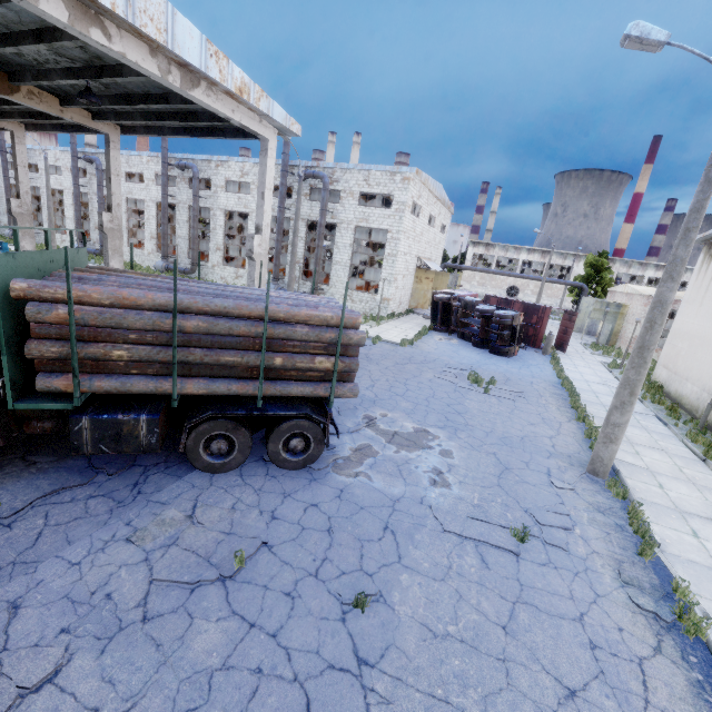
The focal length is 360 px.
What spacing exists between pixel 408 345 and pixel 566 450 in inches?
453

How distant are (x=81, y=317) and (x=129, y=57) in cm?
508

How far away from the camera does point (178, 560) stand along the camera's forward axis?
5.35m

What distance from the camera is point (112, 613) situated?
4.49m

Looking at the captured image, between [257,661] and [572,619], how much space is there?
4589mm

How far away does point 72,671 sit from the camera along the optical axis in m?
3.87

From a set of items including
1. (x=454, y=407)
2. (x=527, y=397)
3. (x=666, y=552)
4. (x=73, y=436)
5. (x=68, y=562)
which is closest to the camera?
(x=68, y=562)

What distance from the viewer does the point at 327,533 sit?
6.28 meters

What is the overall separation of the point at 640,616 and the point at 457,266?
44.7 m

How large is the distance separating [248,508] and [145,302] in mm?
4052

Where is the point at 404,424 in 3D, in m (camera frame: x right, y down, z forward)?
(1.48, 2.10, 10.92)

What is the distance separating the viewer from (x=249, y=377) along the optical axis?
22.9ft

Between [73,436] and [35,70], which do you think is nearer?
[73,436]

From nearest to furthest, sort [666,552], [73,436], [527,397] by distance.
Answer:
[73,436] → [666,552] → [527,397]

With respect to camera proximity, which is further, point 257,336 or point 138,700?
point 257,336

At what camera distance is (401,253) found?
1122 inches

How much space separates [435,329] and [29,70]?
2370cm

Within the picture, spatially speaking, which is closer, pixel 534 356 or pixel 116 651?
pixel 116 651

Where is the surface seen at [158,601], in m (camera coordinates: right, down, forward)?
(-2.62, 3.25, 4.72)

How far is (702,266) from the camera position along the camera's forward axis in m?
18.4

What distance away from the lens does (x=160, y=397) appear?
7.13 metres

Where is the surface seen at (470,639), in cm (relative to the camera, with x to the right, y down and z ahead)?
(155, 386, 485)

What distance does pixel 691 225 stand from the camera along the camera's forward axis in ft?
25.8
